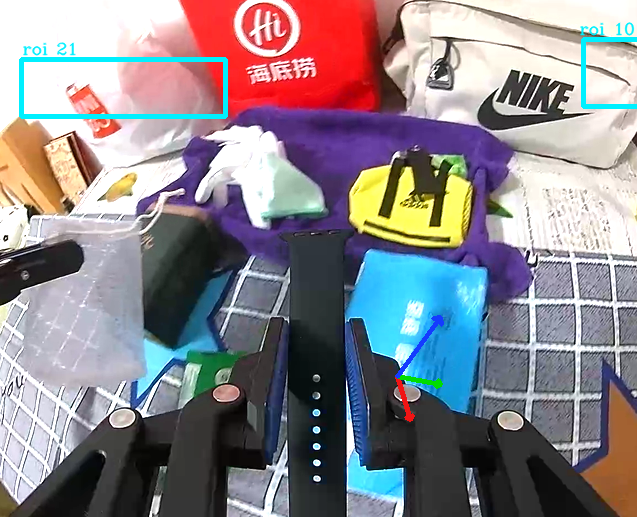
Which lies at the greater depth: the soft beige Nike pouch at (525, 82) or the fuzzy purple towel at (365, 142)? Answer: fuzzy purple towel
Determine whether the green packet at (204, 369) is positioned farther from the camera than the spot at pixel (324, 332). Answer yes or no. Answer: Yes
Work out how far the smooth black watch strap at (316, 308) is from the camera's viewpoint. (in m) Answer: 0.126
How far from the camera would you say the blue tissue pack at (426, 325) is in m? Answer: 0.193
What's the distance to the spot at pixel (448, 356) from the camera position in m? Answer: 0.179
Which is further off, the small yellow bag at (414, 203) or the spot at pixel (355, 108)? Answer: spot at pixel (355, 108)
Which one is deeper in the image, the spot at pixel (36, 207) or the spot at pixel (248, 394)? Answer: spot at pixel (36, 207)
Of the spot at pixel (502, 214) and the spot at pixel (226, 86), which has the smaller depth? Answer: spot at pixel (502, 214)
